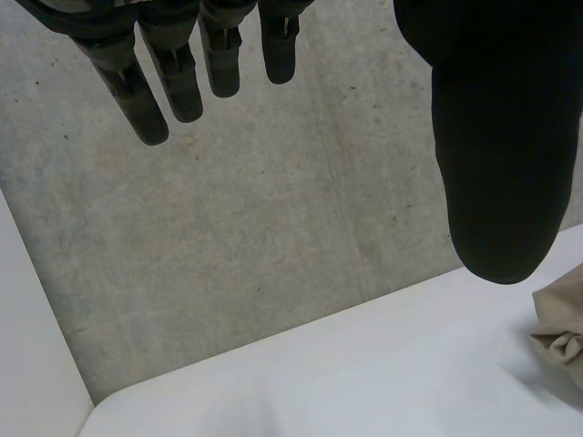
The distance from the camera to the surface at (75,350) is 64.7 cm.
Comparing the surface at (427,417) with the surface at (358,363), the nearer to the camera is the surface at (427,417).
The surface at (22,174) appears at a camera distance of 59.8 cm.
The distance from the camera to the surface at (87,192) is 62.0 cm.
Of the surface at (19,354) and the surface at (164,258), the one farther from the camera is the surface at (164,258).
